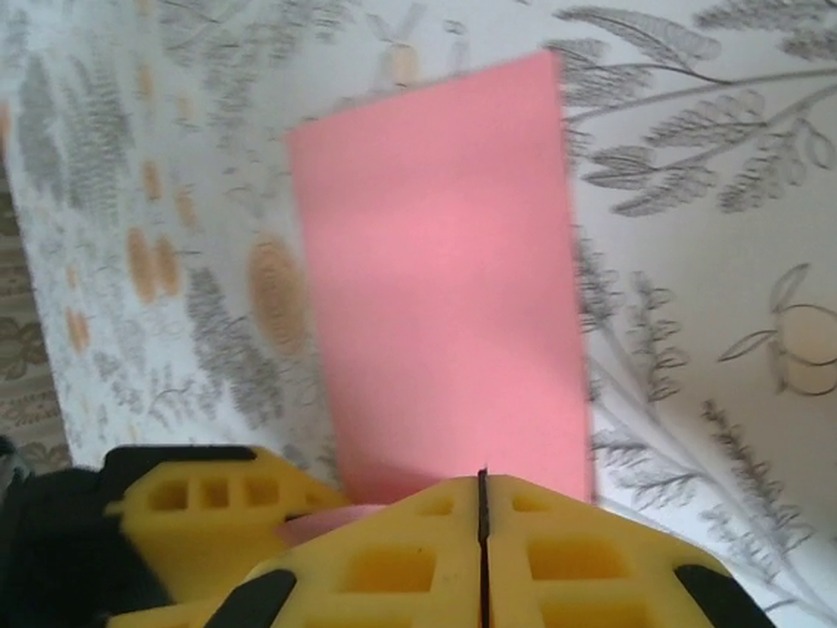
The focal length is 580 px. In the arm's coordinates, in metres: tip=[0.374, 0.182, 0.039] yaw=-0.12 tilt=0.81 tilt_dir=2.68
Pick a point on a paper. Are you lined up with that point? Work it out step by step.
Paper: at (444, 283)
Going straight down, the gripper lands at: (584, 442)
Offset right in the image ~ -0.038 m
Offset up in the image ~ 0.027 m
Image right, in the arm's axes = (cos(yaw), sin(yaw)) = (cos(-0.12), sin(-0.12)) = (0.993, -0.120)
Image up, in the arm's axes = (-sin(yaw), cos(yaw)) = (0.120, 0.993)
Move = offset right * image right + offset up * image up = -0.038 * (0.993, -0.120) + 0.027 * (0.120, 0.993) = (-0.034, 0.031) m
Goal = tip + move = (0.374, 0.182) + (-0.034, 0.031) = (0.340, 0.213) m
Distance to move = sqrt((-0.034)**2 + 0.031**2) = 0.046 m
Lined up (within 0.02 m)? 0.046 >= 0.02, so no
